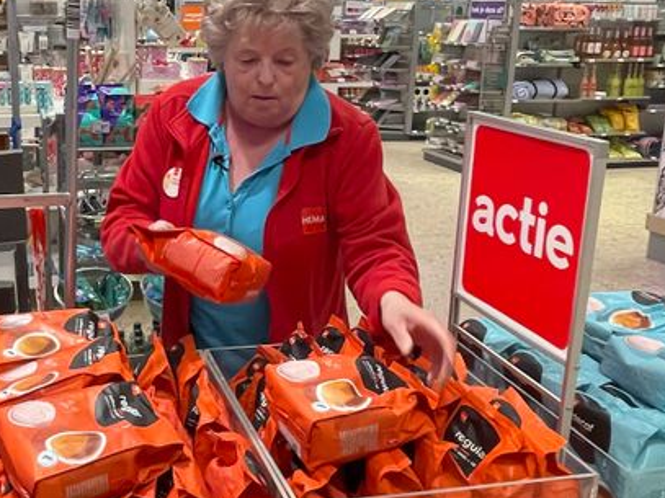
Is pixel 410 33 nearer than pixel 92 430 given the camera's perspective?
No

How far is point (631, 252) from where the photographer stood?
7.56 m

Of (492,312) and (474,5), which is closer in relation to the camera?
(492,312)

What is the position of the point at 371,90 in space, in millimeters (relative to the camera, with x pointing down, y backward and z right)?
(-2372, -13531, 574)

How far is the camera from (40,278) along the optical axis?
271cm

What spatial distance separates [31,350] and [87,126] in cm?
365

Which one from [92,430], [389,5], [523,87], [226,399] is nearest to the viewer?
[92,430]

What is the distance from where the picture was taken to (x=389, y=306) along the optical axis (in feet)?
5.13

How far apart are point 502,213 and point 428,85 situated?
39.0 ft

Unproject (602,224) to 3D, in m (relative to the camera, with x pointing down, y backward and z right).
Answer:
(-0.22, -8.46, 2.45)

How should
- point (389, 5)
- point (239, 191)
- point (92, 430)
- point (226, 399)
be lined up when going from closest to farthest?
point (92, 430) < point (226, 399) < point (239, 191) < point (389, 5)

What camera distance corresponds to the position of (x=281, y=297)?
191cm

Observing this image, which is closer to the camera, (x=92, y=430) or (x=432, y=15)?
(x=92, y=430)

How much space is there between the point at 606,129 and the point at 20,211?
9.94m

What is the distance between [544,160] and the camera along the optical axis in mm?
1455

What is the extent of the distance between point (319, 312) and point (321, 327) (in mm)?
37

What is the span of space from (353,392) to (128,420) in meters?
0.31

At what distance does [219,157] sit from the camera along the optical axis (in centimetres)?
186

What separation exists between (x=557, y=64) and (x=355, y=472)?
1052 centimetres

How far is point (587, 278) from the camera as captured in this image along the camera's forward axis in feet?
4.38

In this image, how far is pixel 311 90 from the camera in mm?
1865

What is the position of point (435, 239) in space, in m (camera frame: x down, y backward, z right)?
(-0.08, -7.63, 0.86)

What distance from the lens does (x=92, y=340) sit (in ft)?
4.74
